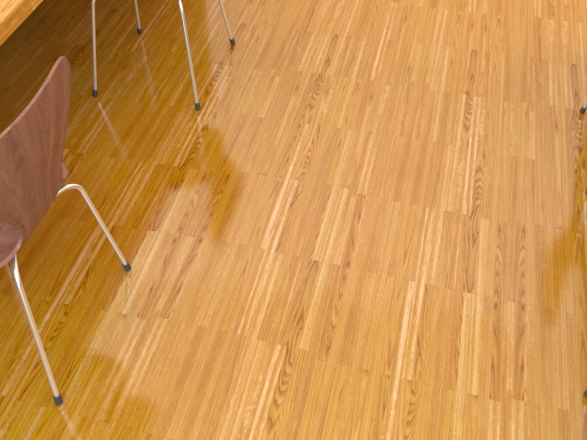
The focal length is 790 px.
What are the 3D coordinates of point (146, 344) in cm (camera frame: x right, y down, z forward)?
(-36, 30, 197)

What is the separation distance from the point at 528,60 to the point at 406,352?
140cm

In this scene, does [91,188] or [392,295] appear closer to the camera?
[392,295]

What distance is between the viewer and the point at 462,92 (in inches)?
105

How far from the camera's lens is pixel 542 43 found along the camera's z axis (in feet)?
9.48

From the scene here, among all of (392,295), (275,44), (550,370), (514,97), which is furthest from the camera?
(275,44)

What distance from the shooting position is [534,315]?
199 centimetres

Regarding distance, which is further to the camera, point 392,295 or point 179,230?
point 179,230

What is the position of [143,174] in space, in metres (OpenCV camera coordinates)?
(-0.45, -0.14, 2.41)

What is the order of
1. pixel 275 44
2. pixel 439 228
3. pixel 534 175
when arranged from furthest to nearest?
pixel 275 44 > pixel 534 175 > pixel 439 228

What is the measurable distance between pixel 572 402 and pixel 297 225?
34.2 inches

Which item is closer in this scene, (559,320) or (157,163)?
(559,320)

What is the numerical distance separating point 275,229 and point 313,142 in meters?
0.40

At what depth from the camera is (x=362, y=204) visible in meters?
2.30

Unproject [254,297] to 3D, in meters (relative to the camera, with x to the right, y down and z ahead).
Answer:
(-0.10, 0.20, 2.06)

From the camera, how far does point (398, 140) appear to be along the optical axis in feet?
8.19

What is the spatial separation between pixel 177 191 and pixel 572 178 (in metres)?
1.19

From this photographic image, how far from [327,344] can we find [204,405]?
1.08ft

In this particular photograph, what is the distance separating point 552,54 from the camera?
2.83 meters

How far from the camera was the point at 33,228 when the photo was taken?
5.55 ft

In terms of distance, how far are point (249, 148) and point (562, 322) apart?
108 cm

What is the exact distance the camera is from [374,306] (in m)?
2.03

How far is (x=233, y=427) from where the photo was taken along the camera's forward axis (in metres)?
1.80
